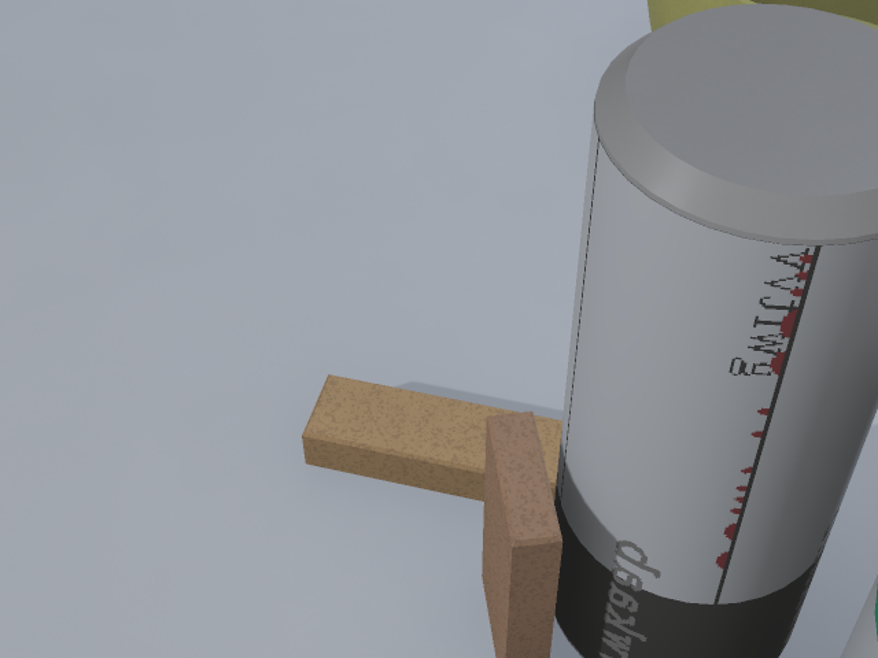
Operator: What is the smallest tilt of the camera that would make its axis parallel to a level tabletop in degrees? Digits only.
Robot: 47
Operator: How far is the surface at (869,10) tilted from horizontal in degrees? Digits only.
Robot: 70
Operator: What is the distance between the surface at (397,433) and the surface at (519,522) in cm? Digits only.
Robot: 7.6
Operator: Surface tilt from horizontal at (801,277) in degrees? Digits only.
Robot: 90
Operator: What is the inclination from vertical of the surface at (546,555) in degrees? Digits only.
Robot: 0
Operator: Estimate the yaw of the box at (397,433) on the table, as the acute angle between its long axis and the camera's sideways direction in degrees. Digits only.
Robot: 15
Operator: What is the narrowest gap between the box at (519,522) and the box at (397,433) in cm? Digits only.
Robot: 1.6
